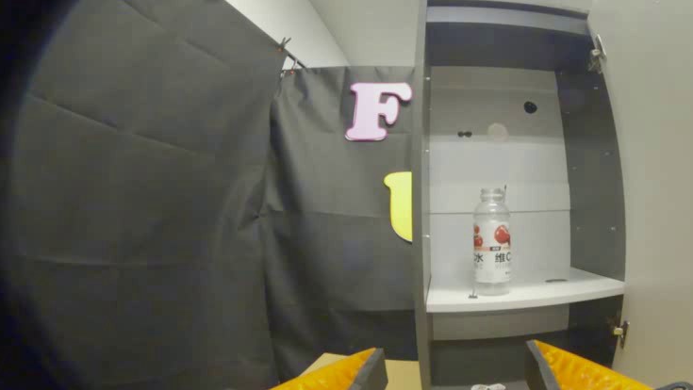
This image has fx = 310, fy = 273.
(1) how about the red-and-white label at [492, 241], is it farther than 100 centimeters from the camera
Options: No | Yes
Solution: No
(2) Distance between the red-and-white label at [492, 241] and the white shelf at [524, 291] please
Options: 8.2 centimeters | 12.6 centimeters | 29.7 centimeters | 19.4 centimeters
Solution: 12.6 centimeters
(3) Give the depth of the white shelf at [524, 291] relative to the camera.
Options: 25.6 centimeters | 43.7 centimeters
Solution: 43.7 centimeters
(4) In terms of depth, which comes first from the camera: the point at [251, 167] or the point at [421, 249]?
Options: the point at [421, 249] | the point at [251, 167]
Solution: the point at [421, 249]
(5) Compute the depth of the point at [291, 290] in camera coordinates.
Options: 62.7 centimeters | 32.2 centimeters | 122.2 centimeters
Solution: 122.2 centimeters
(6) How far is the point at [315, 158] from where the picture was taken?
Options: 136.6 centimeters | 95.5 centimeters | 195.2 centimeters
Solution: 136.6 centimeters
